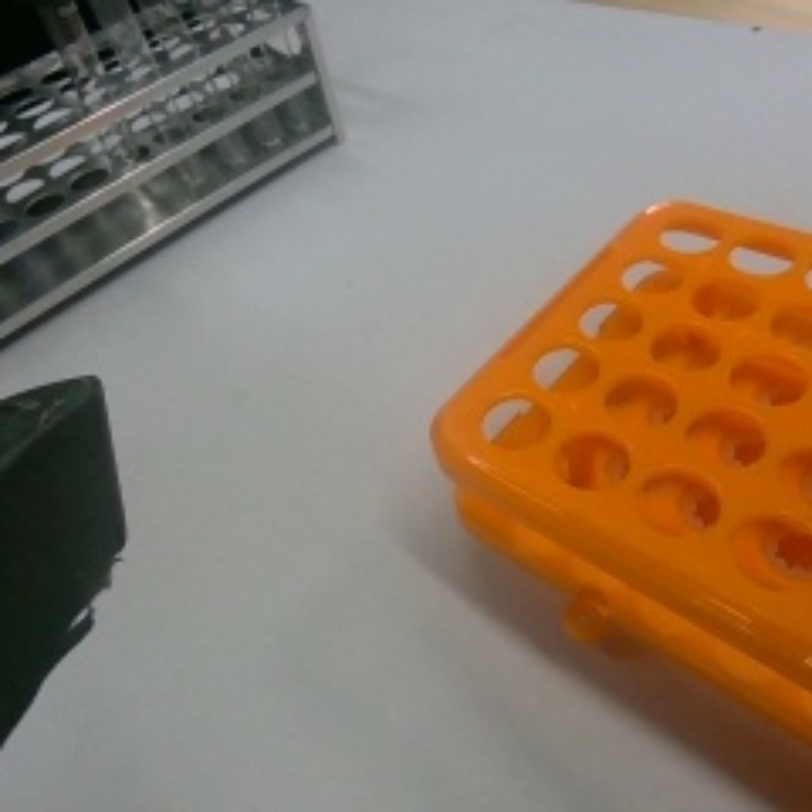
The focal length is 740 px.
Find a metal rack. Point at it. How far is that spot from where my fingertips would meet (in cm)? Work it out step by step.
Where the fingertips would meet: pixel (483, 462), depth ≈ 11.2 cm
Metal rack: pixel (181, 113), depth ≈ 35.0 cm
Forward = object depth - fingertip depth = 35.0 - 11.2 = 23.8 cm
Right of the fingertips ≈ -12.5 cm
Down from the fingertips ≈ -15.0 cm
Straight-line distance = √(forward² + right² + down²) = √(23.8² + (-12.5)² + (-15.0)²) = 30.8 cm
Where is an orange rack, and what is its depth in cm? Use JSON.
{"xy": [644, 434], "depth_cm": 17.8}
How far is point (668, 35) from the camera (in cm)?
42.7
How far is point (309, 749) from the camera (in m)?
0.19
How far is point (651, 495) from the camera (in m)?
0.17
